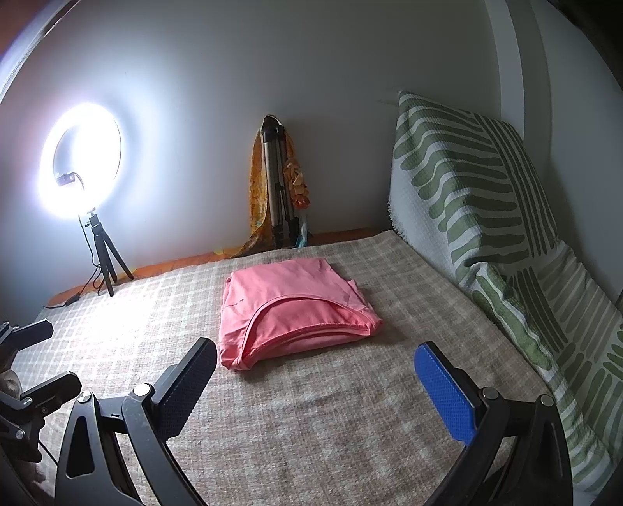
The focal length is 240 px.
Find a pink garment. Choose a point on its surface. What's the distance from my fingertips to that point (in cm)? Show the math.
Where the fingertips would meet: at (315, 335), depth ~ 12.9 cm
Pink garment: at (291, 306), depth ~ 36.3 cm
Forward = object depth - fingertip depth = 36.3 - 12.9 = 23.4 cm
Right of the fingertips ~ -3.6 cm
Down from the fingertips ~ 2.0 cm
Total distance = sqrt(forward**2 + right**2 + down**2) = sqrt(23.4**2 + (-3.6)**2 + 2.0**2) = 23.8 cm
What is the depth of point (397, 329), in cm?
35.1
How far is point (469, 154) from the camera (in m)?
0.459
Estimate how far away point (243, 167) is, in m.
0.516
